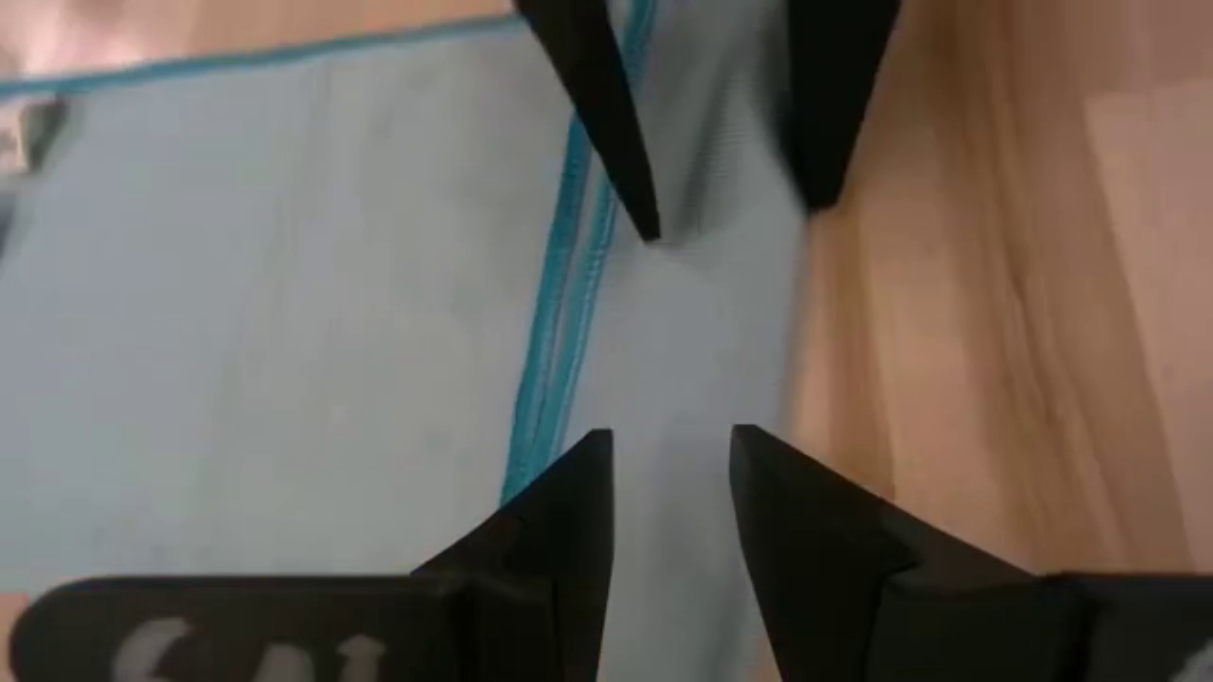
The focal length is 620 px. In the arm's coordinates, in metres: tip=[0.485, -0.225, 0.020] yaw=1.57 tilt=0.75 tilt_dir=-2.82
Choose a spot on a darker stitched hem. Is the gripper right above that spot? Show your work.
Darker stitched hem: at (550, 324)
Where the gripper would land: (688, 472)
Gap right in the image ≈ -0.031 m
Gap up in the image ≈ 0.036 m
Image right, in the arm's axes = (cos(yaw), sin(yaw)) = (cos(1.57), sin(1.57)) = (0.001, 1.000)
Image up, in the arm's axes = (-sin(yaw), cos(yaw)) = (-1.000, 0.001)
Move = gap right × image right + gap up × image up = -0.031 × (0.001, 1.000) + 0.036 × (-1.000, 0.001) = (-0.036, -0.031) m
New position = tip + move = (0.485, -0.225) + (-0.036, -0.031) = (0.449, -0.256) m
Length of the move = √((-0.036)² + (-0.031)²) = 0.048 m
Lined up (within 0.02 m)? 0.048 ≥ 0.02, so no
